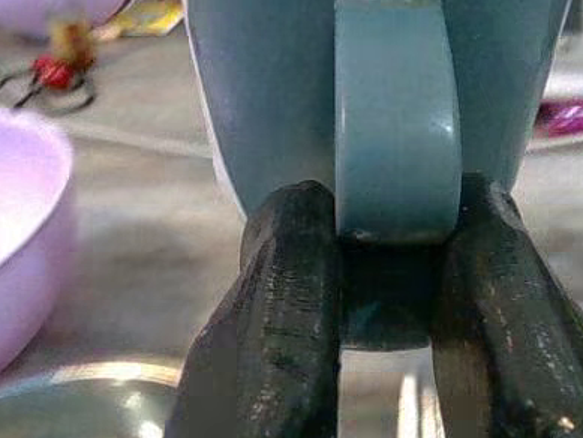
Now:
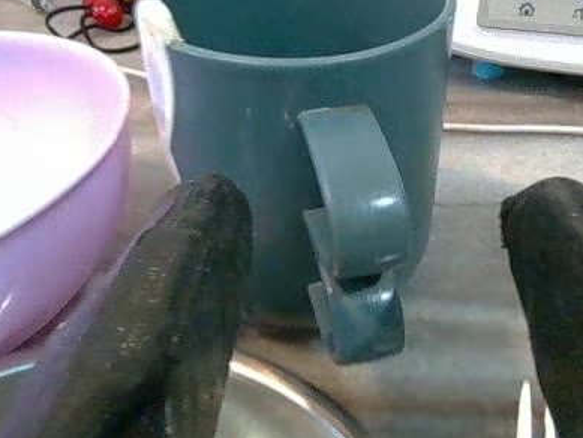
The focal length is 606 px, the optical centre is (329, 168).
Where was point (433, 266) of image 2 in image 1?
hidden
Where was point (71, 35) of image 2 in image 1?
[20, 101]
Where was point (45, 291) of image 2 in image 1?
[9, 332]
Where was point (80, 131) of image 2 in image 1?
[32, 193]
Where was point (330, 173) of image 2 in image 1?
moved
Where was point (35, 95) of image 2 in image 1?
out of view
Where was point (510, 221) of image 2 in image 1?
on the gripper
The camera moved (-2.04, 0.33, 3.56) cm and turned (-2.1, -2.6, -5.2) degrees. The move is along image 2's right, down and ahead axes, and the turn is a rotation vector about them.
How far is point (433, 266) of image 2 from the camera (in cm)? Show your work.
In image 1: hidden, so can't triangulate
Estimated depth: about 18.9 cm
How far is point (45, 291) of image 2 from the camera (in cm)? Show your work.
In image 1: (9, 332)
Lens distortion: small
Without the rotation = (9, 332) rotated by (2.1, 2.6, 5.2) degrees = (34, 278)
Disparity in y = 278 - 291 = -13 px
Pixels from centre = 278 - 168 = 110 px
Depth = (focal length * move down - pixels from centre * move ahead) / disparity = (606 * 0.33 - 110 * 3.56) / (-13) = (199.98 - 391.6) / (-13) = -191.62 / (-13) = 14.7 cm
